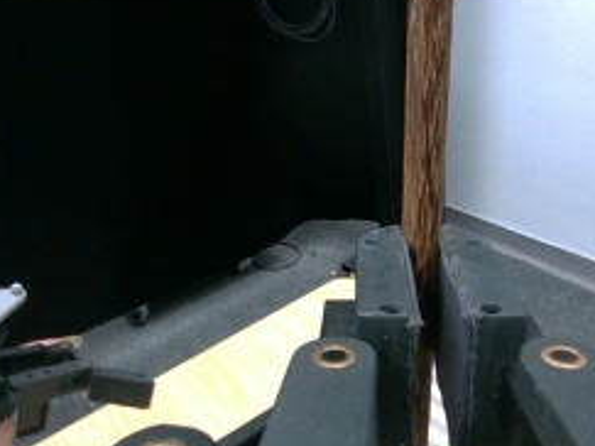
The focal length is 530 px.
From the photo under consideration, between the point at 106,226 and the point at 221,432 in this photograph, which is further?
the point at 106,226

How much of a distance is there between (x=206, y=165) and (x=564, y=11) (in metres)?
1.111

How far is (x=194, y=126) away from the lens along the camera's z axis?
1.607 metres

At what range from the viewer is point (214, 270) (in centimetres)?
184.3

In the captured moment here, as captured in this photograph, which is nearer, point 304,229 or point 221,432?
point 221,432

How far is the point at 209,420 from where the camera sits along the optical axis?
581 millimetres

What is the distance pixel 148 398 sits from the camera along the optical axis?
0.375m

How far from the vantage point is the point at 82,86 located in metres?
1.413

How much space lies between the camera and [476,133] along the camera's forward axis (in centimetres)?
179.0

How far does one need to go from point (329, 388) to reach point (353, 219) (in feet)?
6.558

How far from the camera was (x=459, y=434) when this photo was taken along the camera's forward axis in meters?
0.078

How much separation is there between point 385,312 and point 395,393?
12mm

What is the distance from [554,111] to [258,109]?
898 mm

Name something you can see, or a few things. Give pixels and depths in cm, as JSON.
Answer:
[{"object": "chopstick", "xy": [424, 116], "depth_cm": 9.1}]

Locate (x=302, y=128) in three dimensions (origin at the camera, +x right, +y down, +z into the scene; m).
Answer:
(0.022, -0.313, 1.791)

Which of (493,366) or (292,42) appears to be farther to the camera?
(292,42)

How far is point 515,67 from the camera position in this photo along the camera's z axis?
61.35 inches

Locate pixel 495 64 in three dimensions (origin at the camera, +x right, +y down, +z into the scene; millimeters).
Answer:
(627, -501, 1622)
